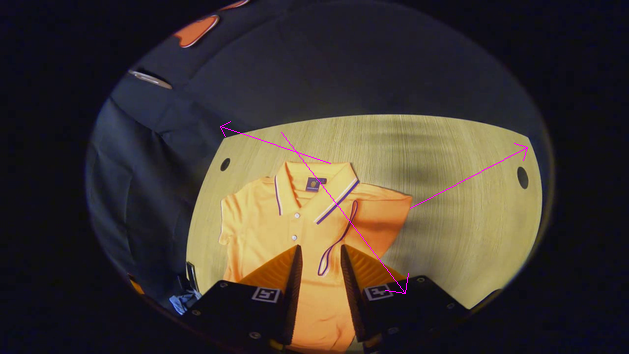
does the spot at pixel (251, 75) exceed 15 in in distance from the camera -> No.
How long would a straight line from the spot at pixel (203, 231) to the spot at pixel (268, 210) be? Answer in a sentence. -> In the real scene, the spot at pixel (203, 231) and the spot at pixel (268, 210) are separated by 12.1 in, point to point.
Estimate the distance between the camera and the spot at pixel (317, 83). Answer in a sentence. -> The camera sees the spot at pixel (317, 83) at a depth of 9.3 in.
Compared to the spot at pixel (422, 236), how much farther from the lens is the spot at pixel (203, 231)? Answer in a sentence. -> Taking the spot at pixel (422, 236) as the reference, the spot at pixel (203, 231) is farther away by 8.4 in.
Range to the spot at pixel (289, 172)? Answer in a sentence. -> The camera is separated from the spot at pixel (289, 172) by 12.9 in.
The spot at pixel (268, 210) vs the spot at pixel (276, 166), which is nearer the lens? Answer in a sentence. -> Looking at the spot at pixel (268, 210) and the spot at pixel (276, 166), the camera sits closer to the spot at pixel (268, 210).
